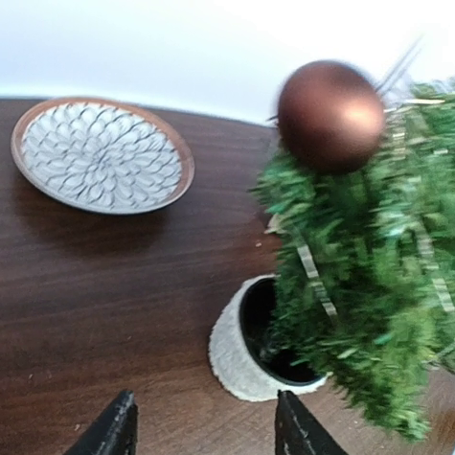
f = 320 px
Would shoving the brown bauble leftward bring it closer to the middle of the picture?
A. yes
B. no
A
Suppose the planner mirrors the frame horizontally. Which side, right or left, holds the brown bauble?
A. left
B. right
A
